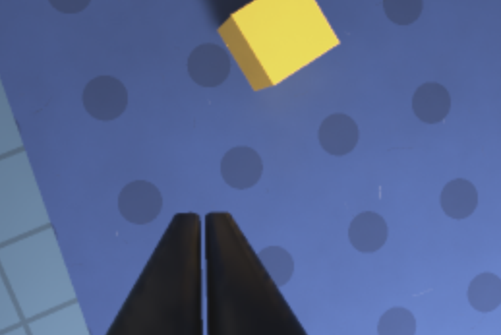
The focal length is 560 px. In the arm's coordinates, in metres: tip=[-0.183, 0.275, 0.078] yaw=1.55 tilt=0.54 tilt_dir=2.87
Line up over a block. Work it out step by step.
Block: at (277, 33)
Going straight down, the gripper lands at: (160, 180)
Offset right in the image ~ 0.054 m
Offset up in the image ~ 0.070 m
Image right, in the arm's axes = (cos(yaw), sin(yaw)) = (cos(1.55), sin(1.55)) = (0.021, 1.000)
Image up, in the arm's axes = (-sin(yaw), cos(yaw)) = (-1.000, 0.021)
Move = offset right * image right + offset up * image up = 0.054 * (0.021, 1.000) + 0.070 * (-1.000, 0.021) = (-0.069, 0.055) m
Target = tip + move = (-0.183, 0.275) + (-0.069, 0.055) = (-0.252, 0.330) m
Length of the move = sqrt((-0.069)**2 + 0.055**2) = 0.088 m
Lined up before the move (within 0.02 m)? 0.088 >= 0.02, so no
